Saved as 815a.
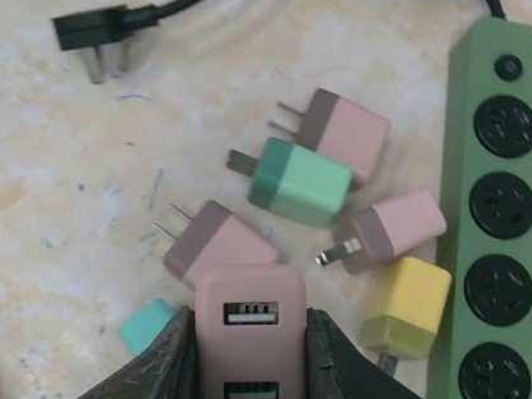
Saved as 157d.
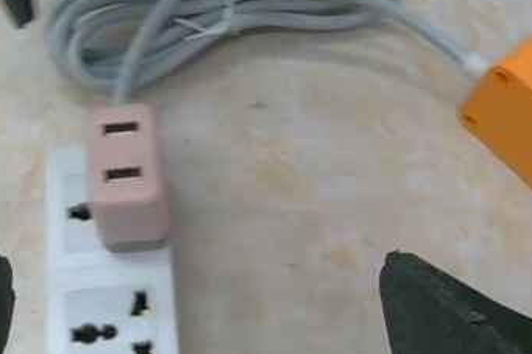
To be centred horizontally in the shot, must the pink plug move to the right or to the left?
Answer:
Right
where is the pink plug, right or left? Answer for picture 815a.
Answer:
Right
